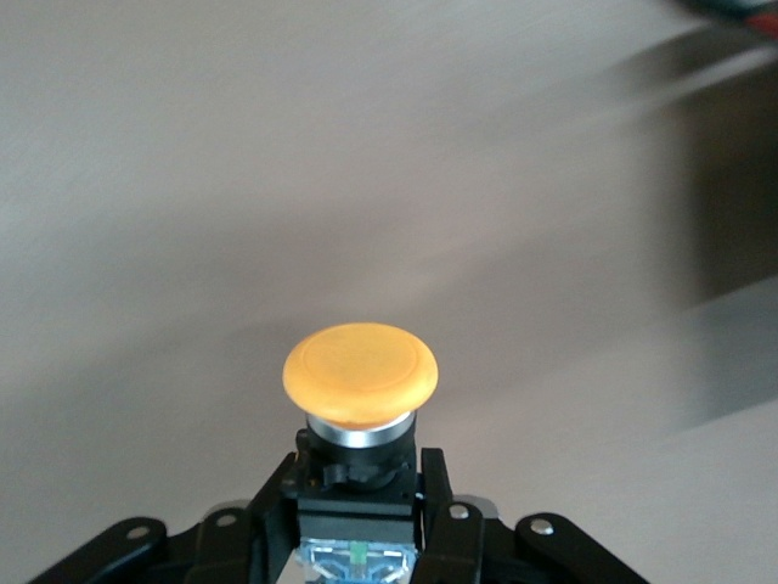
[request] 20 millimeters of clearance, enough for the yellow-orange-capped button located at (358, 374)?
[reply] no
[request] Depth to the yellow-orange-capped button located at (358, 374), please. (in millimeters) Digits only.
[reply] 118
